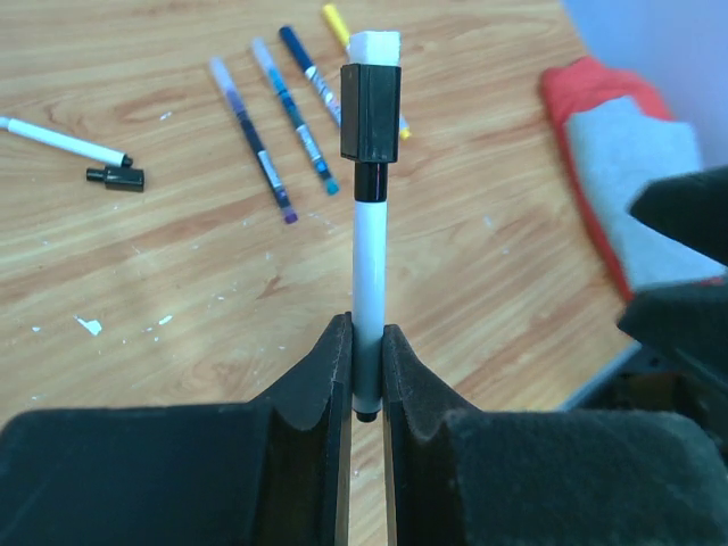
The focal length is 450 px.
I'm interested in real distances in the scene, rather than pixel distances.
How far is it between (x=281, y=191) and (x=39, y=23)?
0.657 ft

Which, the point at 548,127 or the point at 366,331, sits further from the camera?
the point at 548,127

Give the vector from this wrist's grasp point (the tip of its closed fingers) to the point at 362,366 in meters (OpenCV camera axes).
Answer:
(-0.002, 0.007, -0.021)

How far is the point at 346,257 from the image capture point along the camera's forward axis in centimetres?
35.3

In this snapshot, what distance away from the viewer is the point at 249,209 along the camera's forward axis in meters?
0.33

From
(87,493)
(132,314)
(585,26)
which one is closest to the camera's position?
(87,493)

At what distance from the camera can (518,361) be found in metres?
0.39

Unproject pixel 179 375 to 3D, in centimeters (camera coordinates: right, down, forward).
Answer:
(-12.4, 6.4, 28.5)

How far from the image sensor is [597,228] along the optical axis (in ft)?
1.52

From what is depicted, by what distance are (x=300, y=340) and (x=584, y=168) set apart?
34.1 centimetres

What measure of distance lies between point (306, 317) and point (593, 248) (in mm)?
324

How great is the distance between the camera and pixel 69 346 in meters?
0.27

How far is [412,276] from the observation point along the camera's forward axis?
37.3 cm

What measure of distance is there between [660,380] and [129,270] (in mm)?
436

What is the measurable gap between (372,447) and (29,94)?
336 millimetres

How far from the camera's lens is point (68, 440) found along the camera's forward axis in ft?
0.11

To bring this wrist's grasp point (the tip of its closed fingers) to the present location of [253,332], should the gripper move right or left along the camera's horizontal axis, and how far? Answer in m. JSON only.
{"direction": "left", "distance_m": 0.082}

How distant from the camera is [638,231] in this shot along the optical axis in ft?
1.48

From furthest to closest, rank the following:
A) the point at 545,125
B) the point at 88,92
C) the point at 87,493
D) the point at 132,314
the point at 545,125
the point at 88,92
the point at 132,314
the point at 87,493

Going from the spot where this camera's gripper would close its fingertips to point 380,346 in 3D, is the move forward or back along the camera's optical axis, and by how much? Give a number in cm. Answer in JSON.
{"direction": "back", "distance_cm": 1.9}

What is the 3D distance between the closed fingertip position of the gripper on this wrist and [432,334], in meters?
0.23

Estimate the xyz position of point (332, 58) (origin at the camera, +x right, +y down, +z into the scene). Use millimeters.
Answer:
(-35, -198, 399)

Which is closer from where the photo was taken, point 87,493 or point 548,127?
point 87,493

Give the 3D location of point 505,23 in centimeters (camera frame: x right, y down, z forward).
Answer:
(15.7, -29.6, 51.2)

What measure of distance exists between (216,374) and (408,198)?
8.46 inches

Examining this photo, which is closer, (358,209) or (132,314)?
(358,209)

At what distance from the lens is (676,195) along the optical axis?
141mm
